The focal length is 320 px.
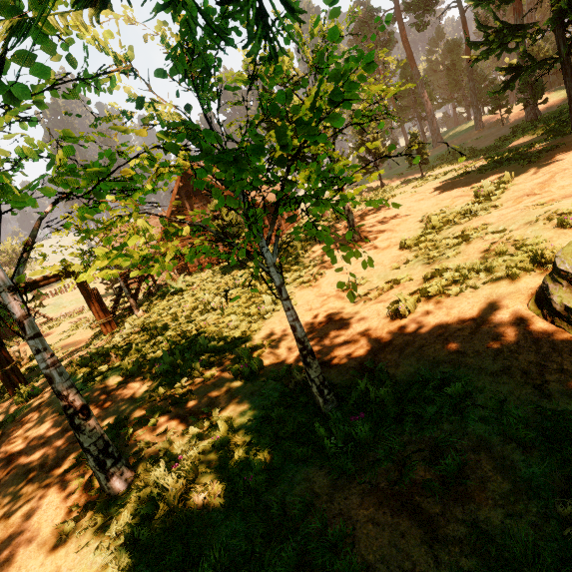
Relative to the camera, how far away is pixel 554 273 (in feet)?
14.6

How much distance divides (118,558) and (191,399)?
311 cm

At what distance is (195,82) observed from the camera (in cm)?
257

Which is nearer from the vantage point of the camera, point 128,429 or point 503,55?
point 128,429

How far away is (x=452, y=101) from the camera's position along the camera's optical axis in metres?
47.5

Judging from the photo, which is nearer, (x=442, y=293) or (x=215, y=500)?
(x=215, y=500)

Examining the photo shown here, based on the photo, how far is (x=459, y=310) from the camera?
18.1ft

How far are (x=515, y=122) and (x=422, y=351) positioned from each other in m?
34.1

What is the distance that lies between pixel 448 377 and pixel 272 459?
8.41ft

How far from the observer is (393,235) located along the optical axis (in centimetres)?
1126

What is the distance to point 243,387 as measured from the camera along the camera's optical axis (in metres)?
6.35

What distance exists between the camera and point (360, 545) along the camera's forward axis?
287cm

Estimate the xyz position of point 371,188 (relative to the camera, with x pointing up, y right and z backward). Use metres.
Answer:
(9.67, 8.43, -31.32)

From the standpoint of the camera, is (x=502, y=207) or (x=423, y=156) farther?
(x=423, y=156)

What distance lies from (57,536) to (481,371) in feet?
19.5

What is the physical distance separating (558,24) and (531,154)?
4.21 m

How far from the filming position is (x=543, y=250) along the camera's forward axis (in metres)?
5.35

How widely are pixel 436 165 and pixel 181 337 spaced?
28.3 metres

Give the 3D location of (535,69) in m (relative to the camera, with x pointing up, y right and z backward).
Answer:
(7.09, 8.15, -10.37)

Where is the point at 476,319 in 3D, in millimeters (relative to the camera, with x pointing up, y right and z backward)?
(-526, 2996, -5101)

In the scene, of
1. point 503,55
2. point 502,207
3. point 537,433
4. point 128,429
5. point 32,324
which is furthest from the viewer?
point 503,55

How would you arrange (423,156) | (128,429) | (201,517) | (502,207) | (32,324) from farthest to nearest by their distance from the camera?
1. (423,156)
2. (502,207)
3. (128,429)
4. (32,324)
5. (201,517)

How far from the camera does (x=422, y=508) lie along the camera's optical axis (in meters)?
2.99
